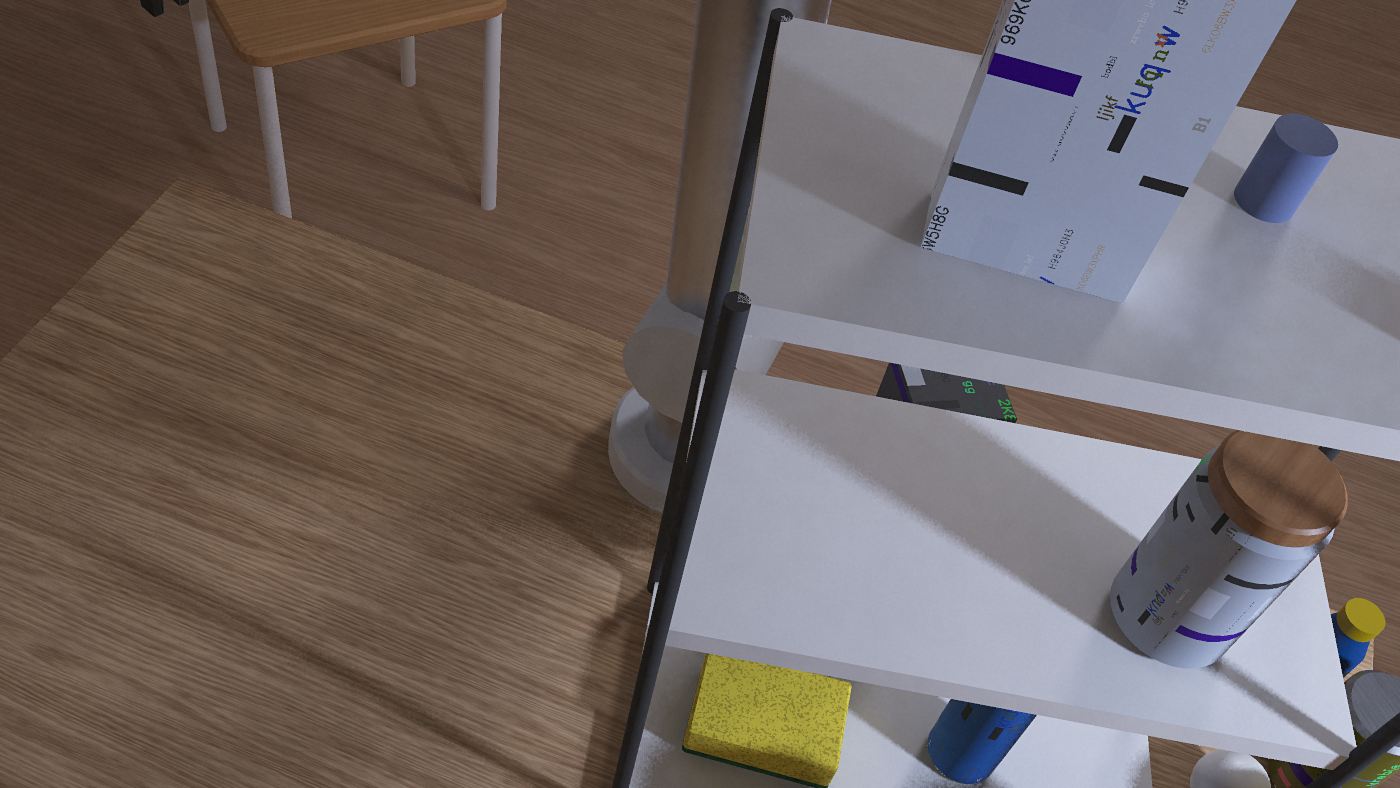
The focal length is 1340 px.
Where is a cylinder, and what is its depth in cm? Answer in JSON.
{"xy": [1285, 168], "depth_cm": 57.4}
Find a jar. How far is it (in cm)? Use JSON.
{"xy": [1227, 547], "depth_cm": 66.6}
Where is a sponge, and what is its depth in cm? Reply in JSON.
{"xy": [768, 719], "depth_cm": 94.5}
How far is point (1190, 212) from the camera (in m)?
0.593
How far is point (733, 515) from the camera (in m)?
0.776
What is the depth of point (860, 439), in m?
0.824
